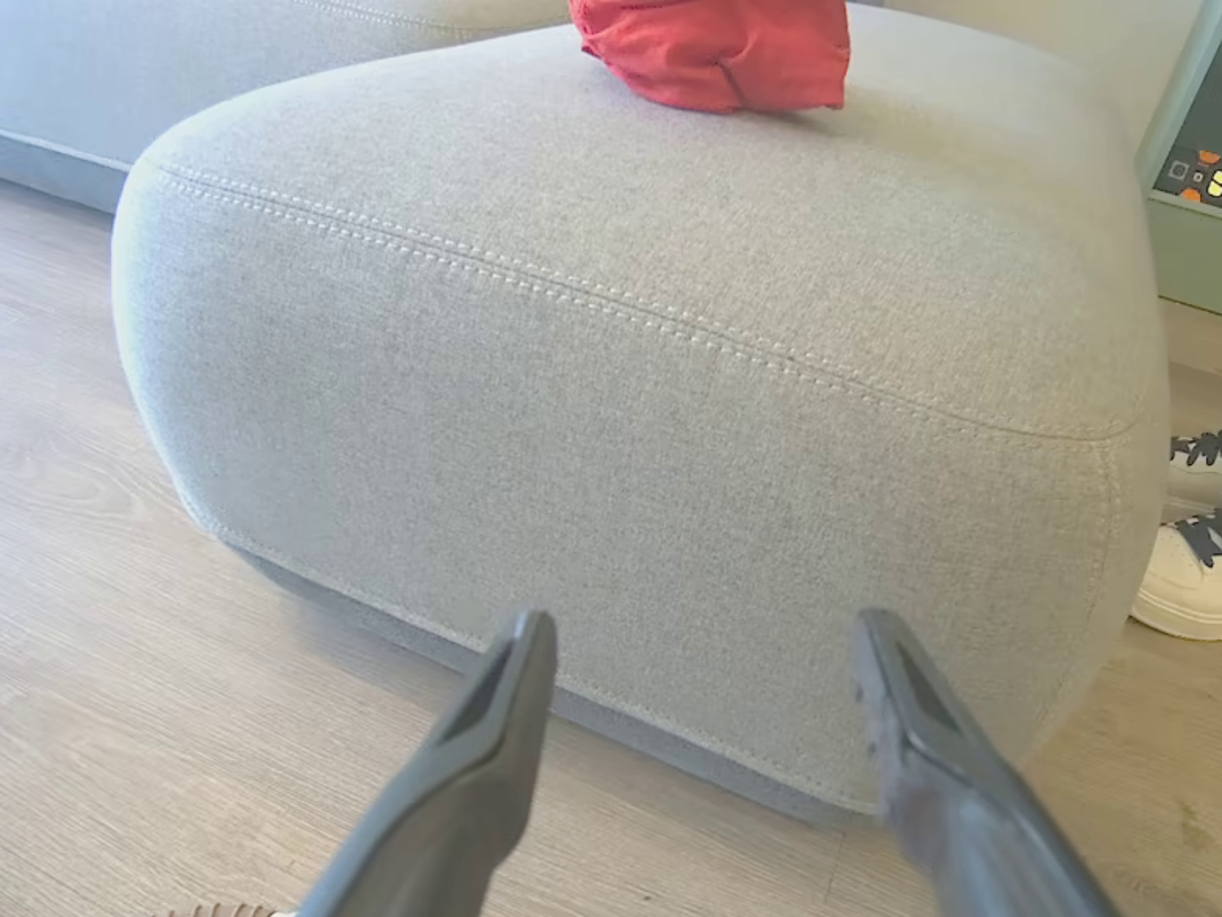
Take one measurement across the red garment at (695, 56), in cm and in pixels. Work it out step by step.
Physical span ≈ 14.0 cm
Edge pixels: (592, 56), (848, 56)
Span in pixels = 848 − 592 = 256 px
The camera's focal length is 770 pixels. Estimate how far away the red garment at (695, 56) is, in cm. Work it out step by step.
Depth = focal length × physical span / span in pixels = 770 × 14.0 / 256 = 42.1 cm
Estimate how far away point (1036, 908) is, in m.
0.063
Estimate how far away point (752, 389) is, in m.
0.314
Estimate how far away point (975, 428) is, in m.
0.304
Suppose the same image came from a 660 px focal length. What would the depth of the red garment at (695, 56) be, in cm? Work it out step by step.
Depth = focal length × physical span / span in pixels = 660 × 14.0 / 256 = 36.1 cm
